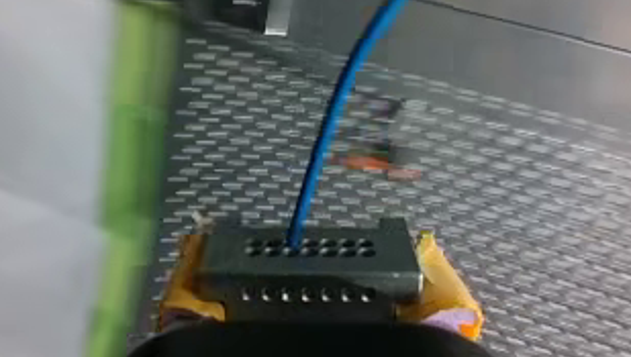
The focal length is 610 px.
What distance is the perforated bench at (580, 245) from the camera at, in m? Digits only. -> 0.461
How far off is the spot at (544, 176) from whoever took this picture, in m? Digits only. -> 0.453
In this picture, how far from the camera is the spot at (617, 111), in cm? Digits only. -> 42.9
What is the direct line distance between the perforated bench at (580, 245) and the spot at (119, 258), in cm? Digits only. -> 39.2
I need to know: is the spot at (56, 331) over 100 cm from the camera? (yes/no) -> No.
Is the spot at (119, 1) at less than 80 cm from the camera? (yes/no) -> Yes.
